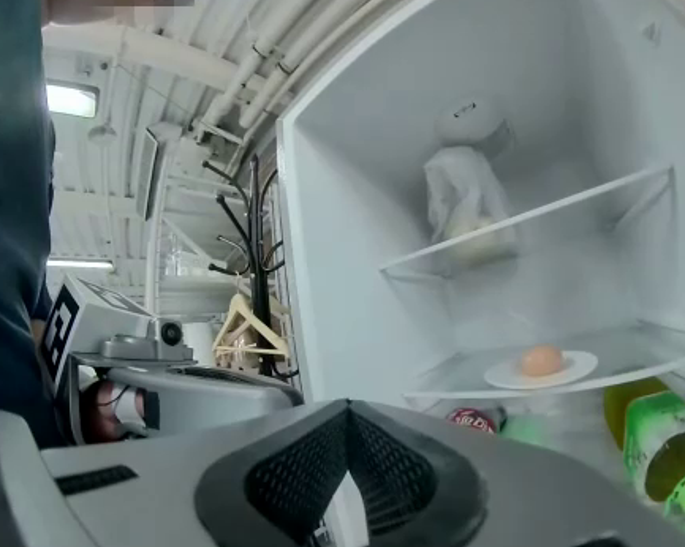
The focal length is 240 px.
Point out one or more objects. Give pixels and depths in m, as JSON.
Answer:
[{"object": "plate", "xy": [508, 375], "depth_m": 0.259}, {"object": "white bag", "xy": [467, 199], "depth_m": 0.374}]

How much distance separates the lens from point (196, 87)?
5.009ft

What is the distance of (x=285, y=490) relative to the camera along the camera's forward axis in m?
0.058

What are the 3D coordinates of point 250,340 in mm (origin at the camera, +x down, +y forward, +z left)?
(173, 591, 241)

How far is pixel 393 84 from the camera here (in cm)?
27.7

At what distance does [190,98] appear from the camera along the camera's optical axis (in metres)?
1.610

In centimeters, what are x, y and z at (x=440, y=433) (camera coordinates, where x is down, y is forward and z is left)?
(5.7, 7.0, -3.4)

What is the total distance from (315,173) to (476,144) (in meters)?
0.295

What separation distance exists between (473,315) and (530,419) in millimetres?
261

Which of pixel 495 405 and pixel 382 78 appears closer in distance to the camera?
pixel 382 78

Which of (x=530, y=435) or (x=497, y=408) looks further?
(x=497, y=408)

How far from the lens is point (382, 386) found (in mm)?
303

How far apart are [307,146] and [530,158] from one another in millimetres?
460

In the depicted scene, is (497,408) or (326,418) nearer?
(326,418)

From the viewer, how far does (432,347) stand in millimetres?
433

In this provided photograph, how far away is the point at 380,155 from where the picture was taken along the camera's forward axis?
40.9 cm

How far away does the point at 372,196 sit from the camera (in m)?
0.430

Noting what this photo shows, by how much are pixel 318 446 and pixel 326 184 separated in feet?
1.098
